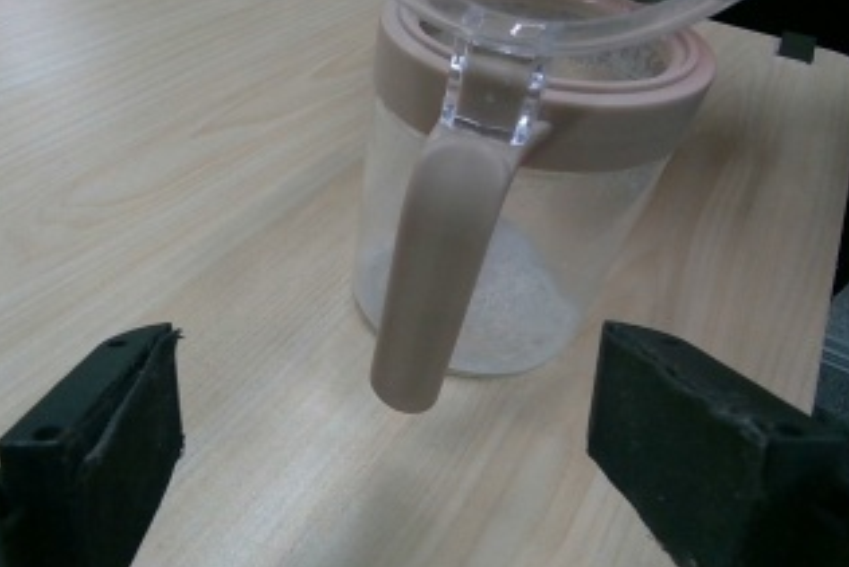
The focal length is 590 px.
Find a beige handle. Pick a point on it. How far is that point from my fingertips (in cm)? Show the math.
Where the fingertips would meet: pixel (391, 353), depth ≈ 11.4 cm
Beige handle: pixel (468, 162), depth ≈ 10.6 cm
Ahead = object depth - fingertip depth = 10.6 - 11.4 = -0.8 cm
Right of the fingertips ≈ 1.3 cm
Down from the fingertips ≈ -3.5 cm
Straight-line distance = √(ahead² + right² + down²) = √((-0.8)² + 1.3² + (-3.5)²) = 3.8 cm
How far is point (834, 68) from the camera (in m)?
0.362
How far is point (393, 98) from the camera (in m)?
0.137
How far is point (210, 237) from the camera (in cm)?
22.0
